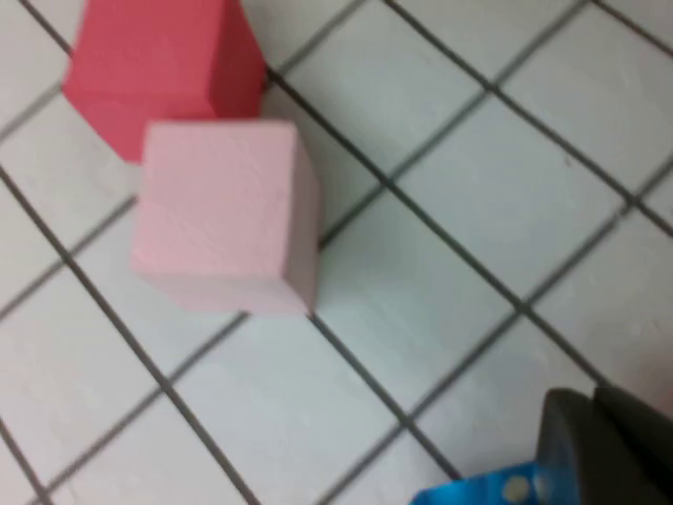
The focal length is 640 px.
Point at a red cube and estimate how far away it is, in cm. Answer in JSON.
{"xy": [150, 58], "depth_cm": 15.7}
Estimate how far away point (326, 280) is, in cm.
17.2
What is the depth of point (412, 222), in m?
0.17
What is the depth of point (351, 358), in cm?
16.4
